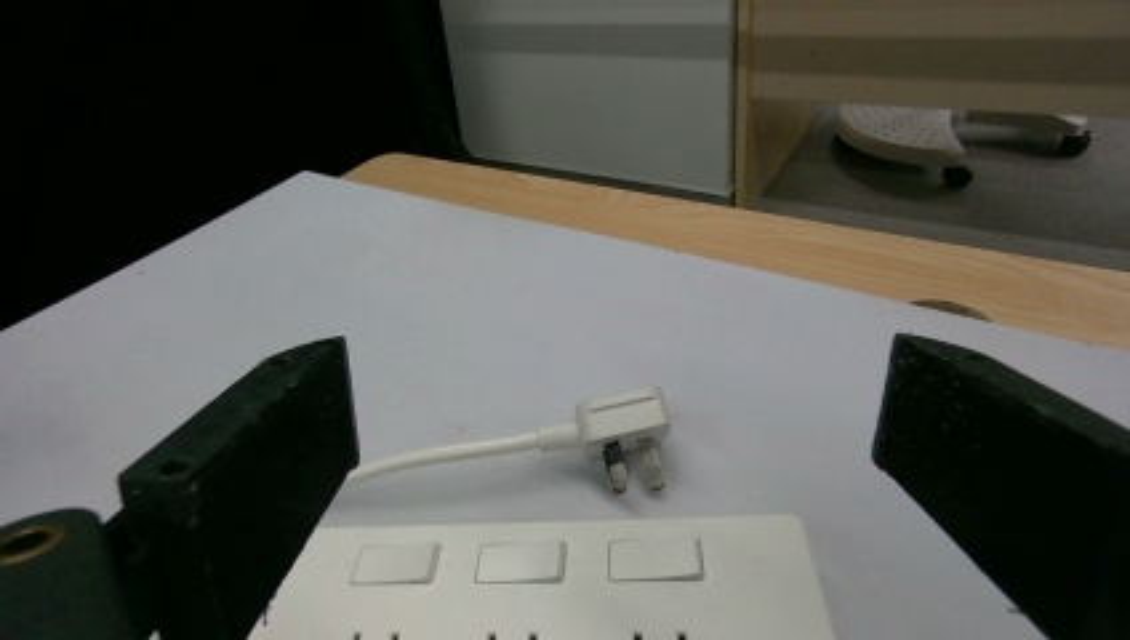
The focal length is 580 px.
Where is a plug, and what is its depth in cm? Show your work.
Location: (622, 420)
Edge pixels: (584, 450), (666, 436)
Apparent span = √((666 − 584)² + (450 − 436)²) = 83 px
Physical span ≈ 3.4 cm
Depth = focal length × physical span / apparent span = 580 × 3.4 / 83 = 23.8 cm
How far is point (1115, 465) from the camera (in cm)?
6.0
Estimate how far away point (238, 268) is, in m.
0.437
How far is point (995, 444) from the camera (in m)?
0.074
